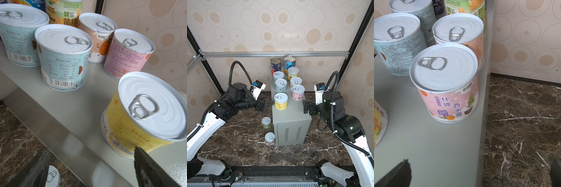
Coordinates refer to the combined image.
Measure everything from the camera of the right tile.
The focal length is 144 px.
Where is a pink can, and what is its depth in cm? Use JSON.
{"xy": [447, 82], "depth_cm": 14.8}
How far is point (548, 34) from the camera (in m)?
0.554
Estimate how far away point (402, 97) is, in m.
0.209
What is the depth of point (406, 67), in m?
0.226
